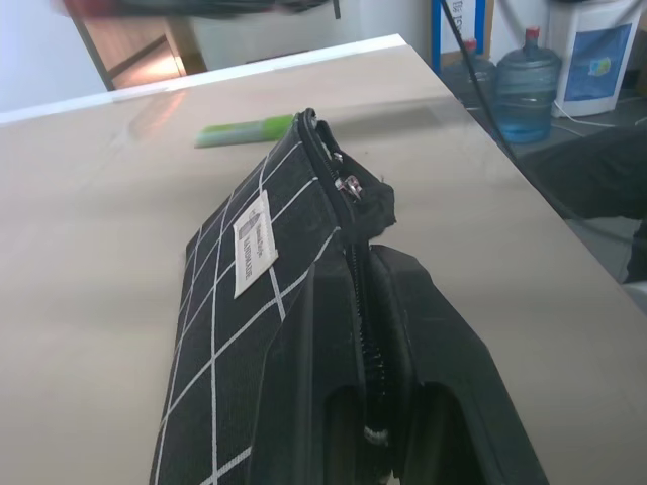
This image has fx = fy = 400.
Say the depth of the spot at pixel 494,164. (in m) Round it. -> Around 0.29 meters.
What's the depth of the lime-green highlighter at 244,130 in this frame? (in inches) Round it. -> Around 17 inches.
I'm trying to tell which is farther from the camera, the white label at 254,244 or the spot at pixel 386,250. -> The white label at 254,244.
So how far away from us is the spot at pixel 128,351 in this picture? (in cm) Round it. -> Around 22 centimeters.
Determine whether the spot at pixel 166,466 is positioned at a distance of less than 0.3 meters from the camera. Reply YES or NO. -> YES.
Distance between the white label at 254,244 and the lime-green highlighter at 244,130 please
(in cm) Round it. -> Around 28 centimeters.
